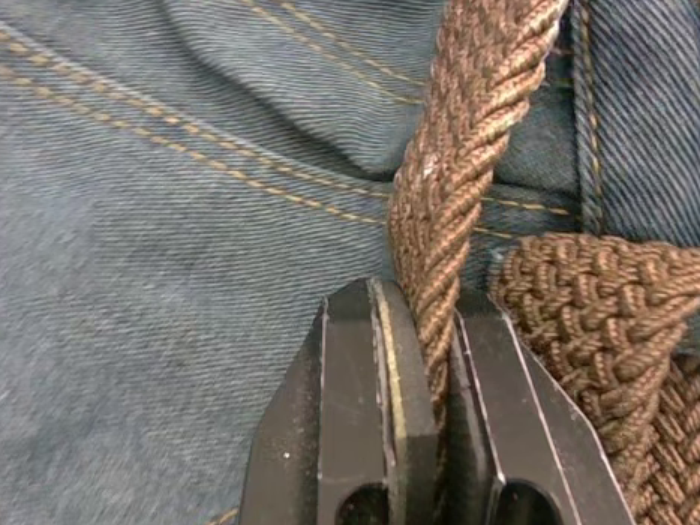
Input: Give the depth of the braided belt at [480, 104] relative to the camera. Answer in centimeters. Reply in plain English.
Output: The estimated depth of the braided belt at [480, 104] from the camera is 7.3 cm.
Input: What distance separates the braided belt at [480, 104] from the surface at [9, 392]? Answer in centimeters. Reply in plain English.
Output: Going straight from the braided belt at [480, 104] to the surface at [9, 392] covers 8.3 cm.
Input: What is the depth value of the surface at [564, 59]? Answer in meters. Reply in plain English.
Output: The estimated depth of the surface at [564, 59] from the camera is 0.096 m.
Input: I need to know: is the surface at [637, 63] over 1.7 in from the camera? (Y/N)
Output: Y
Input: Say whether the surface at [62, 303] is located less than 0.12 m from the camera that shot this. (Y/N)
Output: Y
